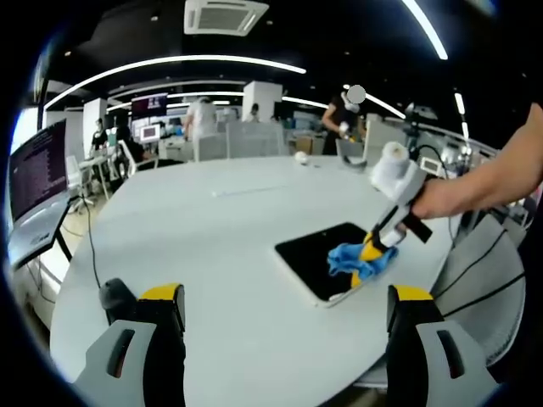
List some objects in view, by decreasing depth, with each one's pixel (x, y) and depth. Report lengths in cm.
- computer monitor: [282, 110]; 394.3 cm
- computer monitor: [150, 133]; 213.4 cm
- computer monitor: [153, 105]; 192.3 cm
- gray chair: [212, 147]; 168.1 cm
- gray chair: [351, 153]; 163.4 cm
- gray chair: [132, 167]; 154.5 cm
- gray chair: [243, 139]; 118.8 cm
- gray chair: [378, 133]; 117.2 cm
- black tablet: [306, 256]; 32.4 cm

